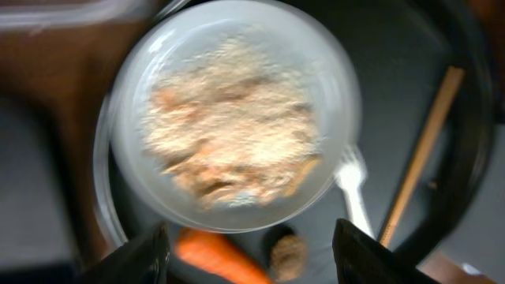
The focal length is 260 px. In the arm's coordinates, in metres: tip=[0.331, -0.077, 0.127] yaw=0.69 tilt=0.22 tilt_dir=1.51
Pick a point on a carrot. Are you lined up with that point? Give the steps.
Carrot: pixel (206, 251)
Where the gripper would land: (231, 145)
Error right in the image ~ -0.023 m
Error up in the image ~ -0.094 m
Image right, in the arm's axes = (cos(yaw), sin(yaw)) = (cos(0.69), sin(0.69)) = (0.771, 0.637)
Image up, in the arm's axes = (-sin(yaw), cos(yaw)) = (-0.637, 0.771)
Move = error right * image right + error up * image up = -0.023 * (0.771, 0.637) + (-0.094) * (-0.637, 0.771) = (0.042, -0.087) m
Target = tip + move = (0.331, -0.077) + (0.042, -0.087) = (0.373, -0.164) m
Length of the move = sqrt(0.042**2 + (-0.087)**2) = 0.097 m
Lined up (within 0.02 m)? 0.097 >= 0.02, so no
